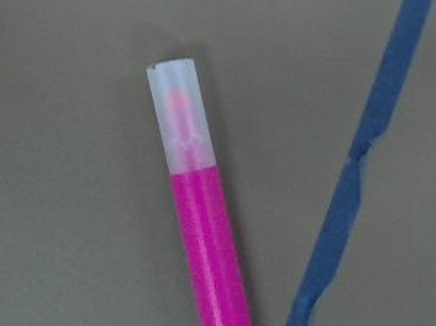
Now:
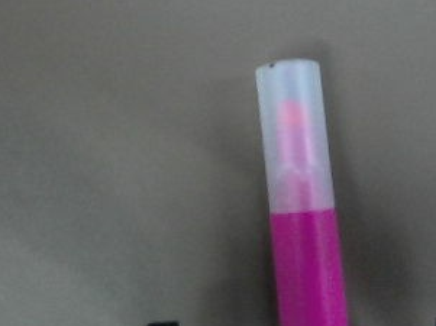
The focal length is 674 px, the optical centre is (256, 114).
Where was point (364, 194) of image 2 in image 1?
[240, 150]
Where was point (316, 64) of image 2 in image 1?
[192, 61]
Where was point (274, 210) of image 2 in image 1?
[171, 172]
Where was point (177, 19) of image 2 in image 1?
[83, 35]
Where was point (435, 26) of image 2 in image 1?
[281, 18]
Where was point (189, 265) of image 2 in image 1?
[116, 218]
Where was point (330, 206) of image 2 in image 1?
[212, 164]
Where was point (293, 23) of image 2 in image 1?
[173, 28]
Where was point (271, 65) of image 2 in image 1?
[158, 66]
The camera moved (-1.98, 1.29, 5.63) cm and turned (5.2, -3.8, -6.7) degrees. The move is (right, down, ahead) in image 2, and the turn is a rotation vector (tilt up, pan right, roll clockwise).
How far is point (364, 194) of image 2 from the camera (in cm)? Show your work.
Same point in image 1: (240, 150)
Lens distortion: small
Corrected for the turn = (240, 150) rotated by (-5.2, 3.8, 6.7) degrees = (277, 212)
Disparity in x = 277 − 364 = -87 px
Pixels from centre = 277 − 256 = 21 px
Depth = (focal length × move right − pixels from centre × move ahead) / disparity = (674 × (-1.98) − 21 × 5.63) / (-87) = (-1334.52 − 118.23) / (-87) = -1452.75 / (-87) = 16.7 cm
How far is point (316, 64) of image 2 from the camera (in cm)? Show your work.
Same point in image 1: (192, 61)
Lens distortion: small
Corrected for the turn = (192, 61) rotated by (-5.2, 3.8, 6.7) degrees = (240, 118)
Disparity in x = 240 − 316 = -76 px
Pixels from centre = 240 − 256 = -16 px
Depth = (focal length × move right − pixels from centre × move ahead) / disparity = (674 × (-1.98) − (-16) × 5.63) / (-76) = (-1334.52 − (-90.08)) / (-76) = -1244.44 / (-76) = 16.4 cm
